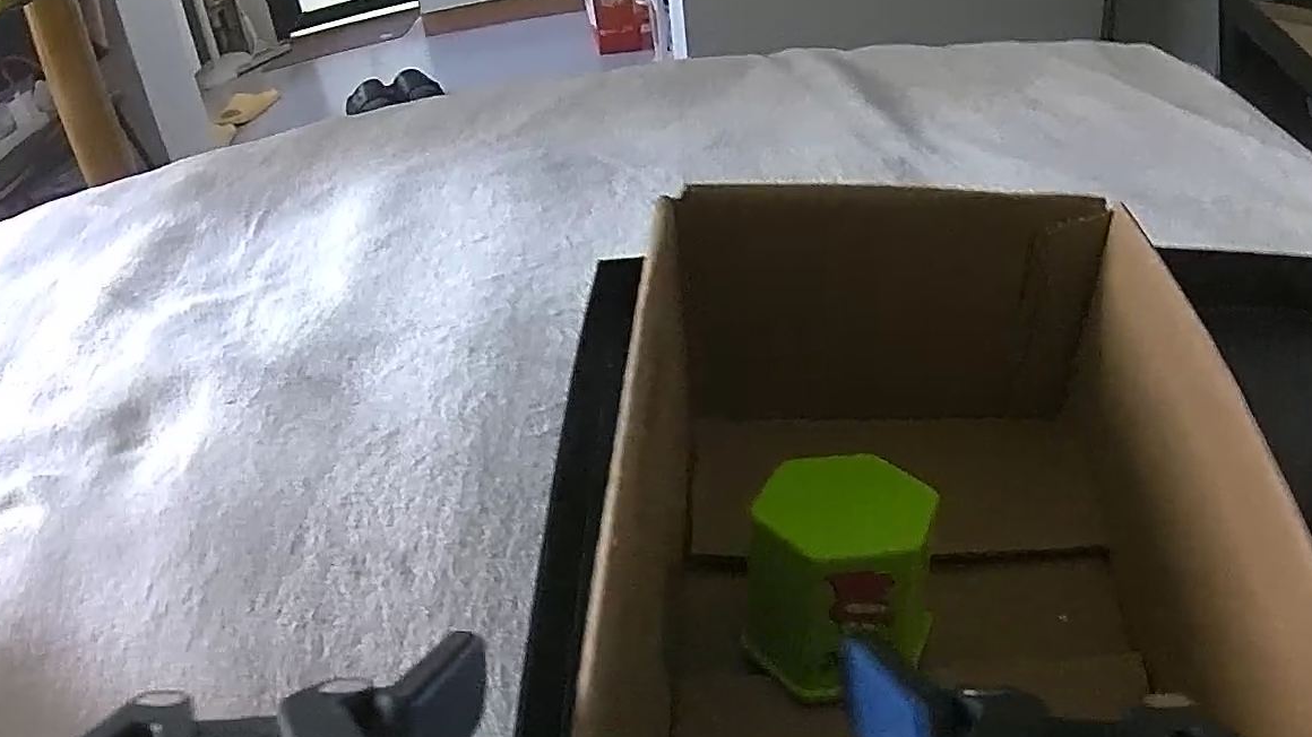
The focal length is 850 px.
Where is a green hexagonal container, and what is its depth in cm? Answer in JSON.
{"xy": [840, 565], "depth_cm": 18.7}
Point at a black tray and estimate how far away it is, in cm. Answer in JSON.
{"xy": [1276, 328], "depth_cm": 31.1}
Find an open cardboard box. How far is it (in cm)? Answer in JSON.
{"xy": [1208, 486], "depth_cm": 17.2}
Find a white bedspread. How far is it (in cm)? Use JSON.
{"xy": [224, 373], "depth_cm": 37.3}
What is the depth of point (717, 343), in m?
0.269
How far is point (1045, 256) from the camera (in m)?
0.237
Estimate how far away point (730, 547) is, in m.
0.249
